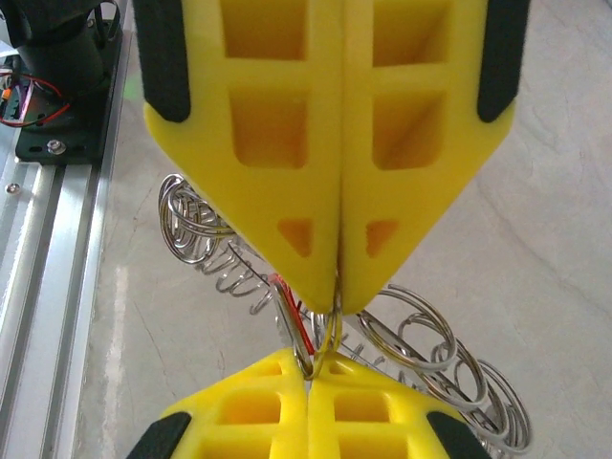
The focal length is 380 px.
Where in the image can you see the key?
(298,324)

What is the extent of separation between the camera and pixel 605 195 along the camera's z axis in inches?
15.40

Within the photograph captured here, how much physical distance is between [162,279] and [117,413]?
0.316ft

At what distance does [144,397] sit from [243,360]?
0.228 ft

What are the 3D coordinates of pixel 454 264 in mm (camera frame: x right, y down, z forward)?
(135, 30, 330)

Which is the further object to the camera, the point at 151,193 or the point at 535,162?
the point at 535,162

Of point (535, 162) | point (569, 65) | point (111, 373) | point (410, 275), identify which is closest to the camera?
point (111, 373)

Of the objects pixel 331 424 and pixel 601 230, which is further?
pixel 601 230

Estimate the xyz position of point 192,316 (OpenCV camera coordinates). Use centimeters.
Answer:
(-8.2, 6.5, 28.3)

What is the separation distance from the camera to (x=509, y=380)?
28.7cm

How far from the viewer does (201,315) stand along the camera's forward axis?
0.284 meters

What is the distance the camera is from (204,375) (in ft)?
0.868

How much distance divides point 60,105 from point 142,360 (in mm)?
253

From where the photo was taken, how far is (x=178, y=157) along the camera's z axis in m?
0.049

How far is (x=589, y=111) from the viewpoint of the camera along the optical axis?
17.93 inches

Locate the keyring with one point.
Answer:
(215, 244)

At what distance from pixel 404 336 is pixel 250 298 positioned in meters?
0.124

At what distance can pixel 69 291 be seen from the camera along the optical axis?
281mm

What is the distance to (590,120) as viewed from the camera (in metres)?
0.448
